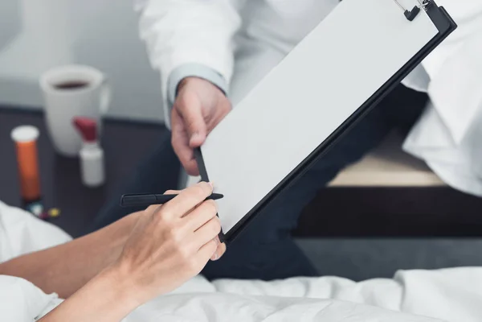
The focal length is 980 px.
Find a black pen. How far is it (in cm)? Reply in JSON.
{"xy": [154, 199], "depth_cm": 131.1}
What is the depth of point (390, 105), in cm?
181.1
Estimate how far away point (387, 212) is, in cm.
182.5
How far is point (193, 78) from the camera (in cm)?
173.3
